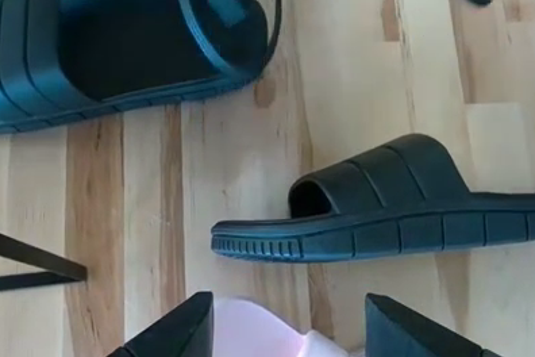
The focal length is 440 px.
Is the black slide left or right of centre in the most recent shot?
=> right
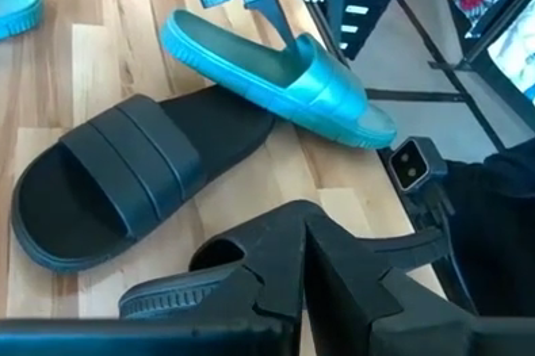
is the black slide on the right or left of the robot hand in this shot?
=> left
